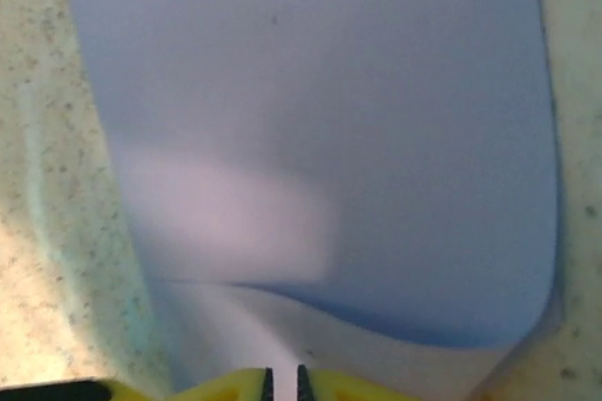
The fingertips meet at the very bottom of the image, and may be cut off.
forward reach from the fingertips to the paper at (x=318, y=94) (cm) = 2
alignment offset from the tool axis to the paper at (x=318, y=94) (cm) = right by 1 / up by 5
